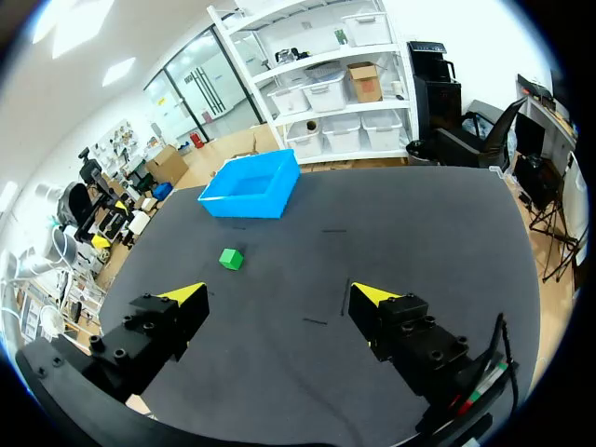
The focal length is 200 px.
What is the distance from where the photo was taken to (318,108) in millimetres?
1208

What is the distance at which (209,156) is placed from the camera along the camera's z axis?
3.114m

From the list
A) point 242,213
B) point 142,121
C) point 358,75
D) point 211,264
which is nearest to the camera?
point 211,264

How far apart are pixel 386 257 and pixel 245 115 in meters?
3.809

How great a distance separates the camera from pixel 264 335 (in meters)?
0.258

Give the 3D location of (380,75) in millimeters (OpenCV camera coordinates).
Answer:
(785, -1186, 1194)

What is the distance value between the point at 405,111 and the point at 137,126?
512.4 centimetres

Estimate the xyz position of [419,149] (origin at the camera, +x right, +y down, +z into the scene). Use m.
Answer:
(0.909, -0.465, 1.067)

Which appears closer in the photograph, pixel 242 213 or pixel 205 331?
pixel 205 331

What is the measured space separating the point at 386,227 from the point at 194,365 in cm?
41.6

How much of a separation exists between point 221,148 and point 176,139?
1903 mm

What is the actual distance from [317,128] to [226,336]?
1.457m

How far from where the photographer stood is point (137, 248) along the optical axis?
59.6 centimetres

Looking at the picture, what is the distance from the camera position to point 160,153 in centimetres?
284.1

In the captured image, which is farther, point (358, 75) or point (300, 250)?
point (358, 75)

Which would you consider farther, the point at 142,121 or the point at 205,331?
the point at 142,121

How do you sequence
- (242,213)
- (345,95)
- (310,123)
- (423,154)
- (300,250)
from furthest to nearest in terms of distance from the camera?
(310,123) > (345,95) > (423,154) > (242,213) > (300,250)

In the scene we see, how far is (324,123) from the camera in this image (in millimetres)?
1456

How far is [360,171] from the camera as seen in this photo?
16.58 inches

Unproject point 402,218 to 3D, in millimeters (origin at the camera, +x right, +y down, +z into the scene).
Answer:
(201, 2, 300)

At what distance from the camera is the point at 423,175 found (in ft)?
1.112

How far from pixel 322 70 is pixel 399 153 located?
852 mm

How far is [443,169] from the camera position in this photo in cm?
32.3
